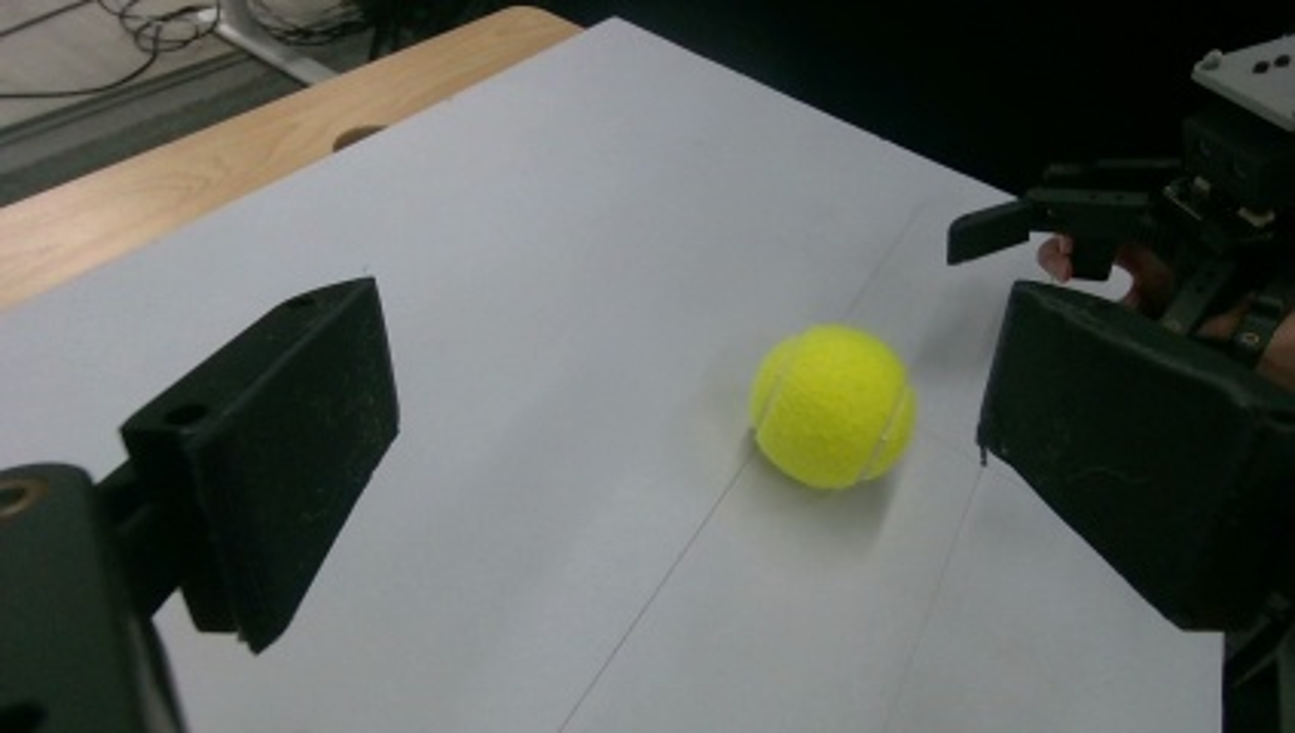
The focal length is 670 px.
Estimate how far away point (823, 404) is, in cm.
24.9
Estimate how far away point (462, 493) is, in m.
0.262
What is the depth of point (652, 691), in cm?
22.6
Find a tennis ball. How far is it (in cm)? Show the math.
Pixel: (835, 404)
Opposite edges: (775, 348), (891, 465)
Span in pixels = sqrt((891 - 775)**2 + (465 - 348)**2) = 165 px
Real span ~ 6.4 cm
Depth = focal length * real span / span in pixels = 670 * 6.4 / 165 = 26.0 cm
